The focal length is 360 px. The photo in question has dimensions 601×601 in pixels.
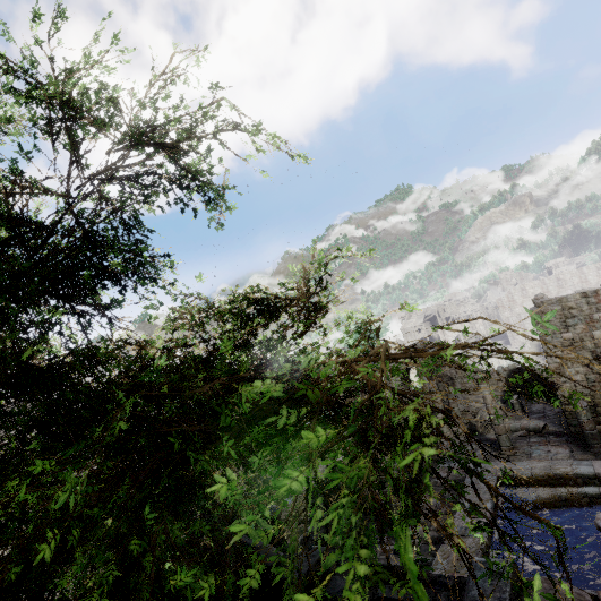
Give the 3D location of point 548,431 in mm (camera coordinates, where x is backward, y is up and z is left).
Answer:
(-20661, -7082, -13275)

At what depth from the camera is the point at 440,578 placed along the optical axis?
4735 millimetres

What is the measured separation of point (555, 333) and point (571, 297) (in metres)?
2.01

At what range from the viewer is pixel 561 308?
780 inches

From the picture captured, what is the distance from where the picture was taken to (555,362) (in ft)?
65.0

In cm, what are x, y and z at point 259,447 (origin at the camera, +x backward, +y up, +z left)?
(-327, -133, 38)

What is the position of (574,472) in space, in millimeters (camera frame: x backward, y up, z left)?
(-14980, -6691, -10578)

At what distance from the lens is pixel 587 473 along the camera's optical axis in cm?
1475

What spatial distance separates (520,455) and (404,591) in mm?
21148

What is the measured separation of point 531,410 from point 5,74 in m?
29.7

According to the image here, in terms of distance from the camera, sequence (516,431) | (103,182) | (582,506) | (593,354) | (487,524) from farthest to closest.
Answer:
(516,431)
(593,354)
(582,506)
(103,182)
(487,524)

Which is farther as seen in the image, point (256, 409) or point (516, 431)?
point (516, 431)

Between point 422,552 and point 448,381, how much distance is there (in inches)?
823

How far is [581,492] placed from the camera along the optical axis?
14.6 metres

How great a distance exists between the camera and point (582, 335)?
19.5m

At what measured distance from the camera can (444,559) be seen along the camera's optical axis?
11.7 m

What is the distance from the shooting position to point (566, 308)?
777 inches

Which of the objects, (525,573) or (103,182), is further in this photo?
(525,573)

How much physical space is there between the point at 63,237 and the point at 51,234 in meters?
0.56

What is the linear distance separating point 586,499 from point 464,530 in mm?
4984

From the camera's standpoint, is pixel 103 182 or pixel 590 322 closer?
pixel 103 182

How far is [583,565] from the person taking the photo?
11.1 m

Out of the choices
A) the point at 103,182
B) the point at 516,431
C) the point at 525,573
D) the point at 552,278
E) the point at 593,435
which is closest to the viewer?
the point at 103,182
